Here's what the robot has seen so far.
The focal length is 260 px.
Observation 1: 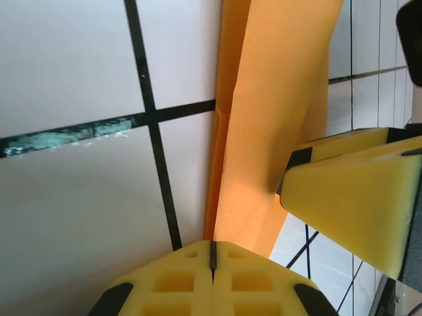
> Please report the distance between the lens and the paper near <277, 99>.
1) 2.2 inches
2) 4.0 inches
2
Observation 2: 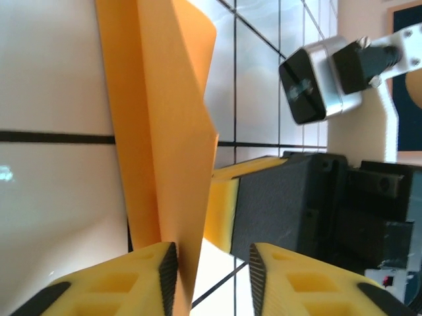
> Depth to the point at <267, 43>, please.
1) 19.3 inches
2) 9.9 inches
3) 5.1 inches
2
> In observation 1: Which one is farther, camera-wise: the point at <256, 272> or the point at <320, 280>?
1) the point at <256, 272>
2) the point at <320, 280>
2
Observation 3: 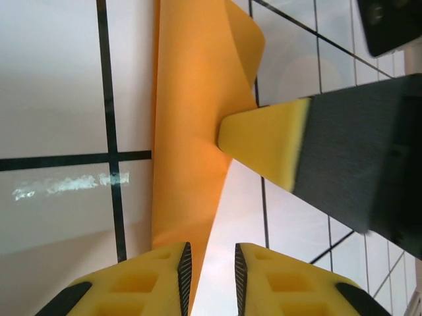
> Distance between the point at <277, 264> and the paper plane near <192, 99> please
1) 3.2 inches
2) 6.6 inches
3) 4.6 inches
1
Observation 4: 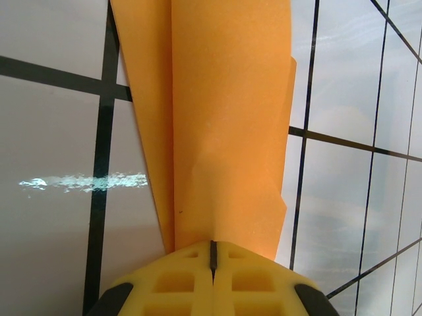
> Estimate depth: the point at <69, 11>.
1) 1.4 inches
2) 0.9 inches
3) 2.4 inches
3
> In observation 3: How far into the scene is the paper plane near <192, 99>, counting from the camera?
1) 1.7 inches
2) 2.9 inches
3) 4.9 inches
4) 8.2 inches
3
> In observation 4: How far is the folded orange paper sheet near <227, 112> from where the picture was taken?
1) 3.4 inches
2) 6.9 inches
1
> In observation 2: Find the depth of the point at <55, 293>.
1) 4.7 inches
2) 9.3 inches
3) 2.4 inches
3
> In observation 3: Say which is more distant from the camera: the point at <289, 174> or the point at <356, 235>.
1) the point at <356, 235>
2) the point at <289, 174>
1
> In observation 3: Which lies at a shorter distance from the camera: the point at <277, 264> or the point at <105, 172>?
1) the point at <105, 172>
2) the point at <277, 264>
2
